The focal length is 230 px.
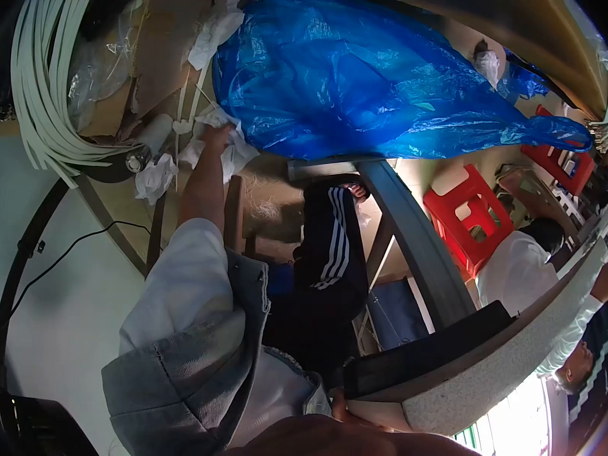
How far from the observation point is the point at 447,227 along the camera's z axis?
0.944 meters

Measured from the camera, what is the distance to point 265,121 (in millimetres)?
561

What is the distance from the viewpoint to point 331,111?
44.3 cm

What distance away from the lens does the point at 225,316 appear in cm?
18.0

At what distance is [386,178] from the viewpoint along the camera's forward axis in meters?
0.702

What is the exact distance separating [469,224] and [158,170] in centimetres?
153.8

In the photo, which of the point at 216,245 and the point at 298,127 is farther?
the point at 298,127

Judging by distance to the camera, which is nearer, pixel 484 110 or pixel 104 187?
pixel 484 110

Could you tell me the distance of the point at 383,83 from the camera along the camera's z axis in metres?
0.432

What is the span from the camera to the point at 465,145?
541mm

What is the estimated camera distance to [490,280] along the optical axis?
72.3 centimetres

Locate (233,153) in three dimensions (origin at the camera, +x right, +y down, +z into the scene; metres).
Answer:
(-0.225, -0.239, 0.700)

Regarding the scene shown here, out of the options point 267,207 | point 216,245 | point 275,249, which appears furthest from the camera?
point 275,249

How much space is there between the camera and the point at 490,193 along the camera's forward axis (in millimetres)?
862

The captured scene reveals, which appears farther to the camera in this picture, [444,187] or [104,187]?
[444,187]

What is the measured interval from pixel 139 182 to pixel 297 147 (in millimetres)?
522

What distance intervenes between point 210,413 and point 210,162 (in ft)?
1.414

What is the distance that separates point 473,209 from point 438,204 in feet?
1.227

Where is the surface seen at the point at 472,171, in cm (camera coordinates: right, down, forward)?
(82.9, -27.9, 90.4)

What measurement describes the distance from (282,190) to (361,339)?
0.822m

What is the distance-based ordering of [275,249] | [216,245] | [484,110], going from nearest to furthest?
[216,245] → [484,110] → [275,249]

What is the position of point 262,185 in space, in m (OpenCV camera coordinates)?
(-0.150, -0.154, 0.820)

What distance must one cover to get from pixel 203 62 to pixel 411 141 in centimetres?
62.8
